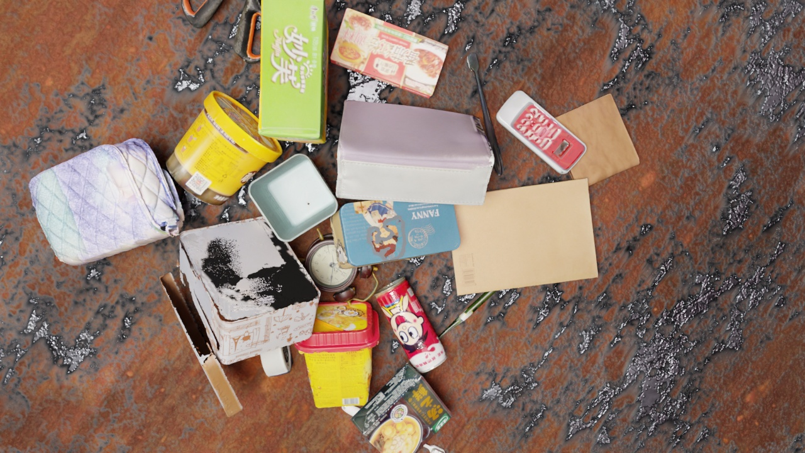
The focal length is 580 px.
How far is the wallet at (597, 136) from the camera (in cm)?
85.4
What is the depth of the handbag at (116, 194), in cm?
75.6
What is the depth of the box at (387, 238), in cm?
80.1
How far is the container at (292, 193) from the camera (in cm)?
78.6
